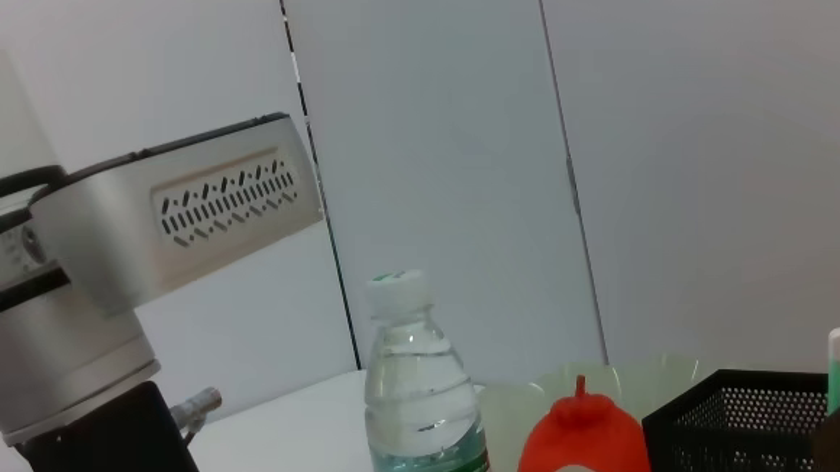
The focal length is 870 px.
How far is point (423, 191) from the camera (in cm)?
87.0
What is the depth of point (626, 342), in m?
0.701
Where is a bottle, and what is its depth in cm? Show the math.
Location: (426, 436)
Opposite edges: (366, 431), (477, 409)
Size in the image = sqrt((477 - 366)^2 + (431 - 409)^2) = 113 px
Physical size ≈ 5.7 cm
Distance from the camera = focal length * physical size / size in the image = 870 * 5.7 / 113 = 43.9 cm
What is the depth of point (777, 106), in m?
0.559
